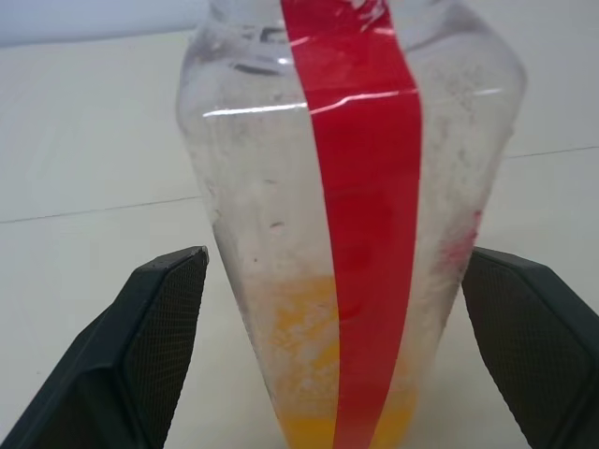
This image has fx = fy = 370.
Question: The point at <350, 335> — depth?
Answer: The depth is 7.1 cm.

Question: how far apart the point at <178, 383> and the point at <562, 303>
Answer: Close to 7.4 cm.

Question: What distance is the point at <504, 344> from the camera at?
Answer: Close to 7.7 cm.

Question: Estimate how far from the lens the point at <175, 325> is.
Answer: Around 7.6 cm.

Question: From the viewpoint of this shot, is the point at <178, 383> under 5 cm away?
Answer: No

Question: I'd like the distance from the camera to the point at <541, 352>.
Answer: 6.7 cm, roughly.

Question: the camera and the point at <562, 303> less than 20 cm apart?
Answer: Yes

